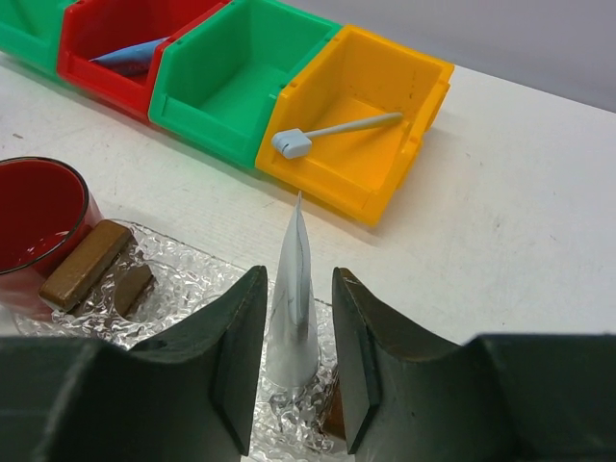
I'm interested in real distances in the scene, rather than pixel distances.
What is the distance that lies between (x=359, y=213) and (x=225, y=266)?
0.12 m

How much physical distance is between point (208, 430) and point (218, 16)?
0.41 metres

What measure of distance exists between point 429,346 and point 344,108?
0.39m

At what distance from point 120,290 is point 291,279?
136 millimetres

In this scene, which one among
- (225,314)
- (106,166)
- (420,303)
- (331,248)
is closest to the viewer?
(225,314)

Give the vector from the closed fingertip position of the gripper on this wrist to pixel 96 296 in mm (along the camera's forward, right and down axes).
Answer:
(68, -118, 20)

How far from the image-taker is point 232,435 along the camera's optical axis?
0.08 m

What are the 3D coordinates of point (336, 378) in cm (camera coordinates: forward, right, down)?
(20.7, 1.7, 8.2)

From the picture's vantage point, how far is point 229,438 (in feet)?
0.26

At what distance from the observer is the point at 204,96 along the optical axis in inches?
16.25

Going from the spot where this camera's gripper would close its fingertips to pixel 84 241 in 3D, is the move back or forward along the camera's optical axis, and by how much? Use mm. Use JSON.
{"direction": "forward", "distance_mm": 75}

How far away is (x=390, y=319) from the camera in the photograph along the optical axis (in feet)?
0.30

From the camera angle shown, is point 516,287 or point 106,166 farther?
point 106,166

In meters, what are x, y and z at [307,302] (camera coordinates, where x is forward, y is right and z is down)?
(0.158, 0.001, 0.030)

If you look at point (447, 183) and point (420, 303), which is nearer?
point (420, 303)

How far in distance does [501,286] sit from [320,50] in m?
0.27

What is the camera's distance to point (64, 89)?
16.53 inches

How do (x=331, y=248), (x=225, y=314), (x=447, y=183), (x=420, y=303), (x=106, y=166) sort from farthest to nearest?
(x=447, y=183)
(x=106, y=166)
(x=331, y=248)
(x=420, y=303)
(x=225, y=314)

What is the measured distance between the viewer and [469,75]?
0.50 metres

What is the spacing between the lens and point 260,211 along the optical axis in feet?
1.15

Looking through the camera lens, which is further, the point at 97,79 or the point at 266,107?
the point at 97,79

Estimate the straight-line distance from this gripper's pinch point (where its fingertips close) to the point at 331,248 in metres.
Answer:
0.18

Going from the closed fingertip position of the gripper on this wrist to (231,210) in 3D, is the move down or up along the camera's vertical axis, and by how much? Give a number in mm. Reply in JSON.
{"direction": "up", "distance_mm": 36}

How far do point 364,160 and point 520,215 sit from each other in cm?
16.3

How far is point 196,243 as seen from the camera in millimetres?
326

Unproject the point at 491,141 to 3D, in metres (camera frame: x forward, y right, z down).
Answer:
(0.428, 0.211, -0.100)

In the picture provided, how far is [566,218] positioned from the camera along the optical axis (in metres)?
0.37
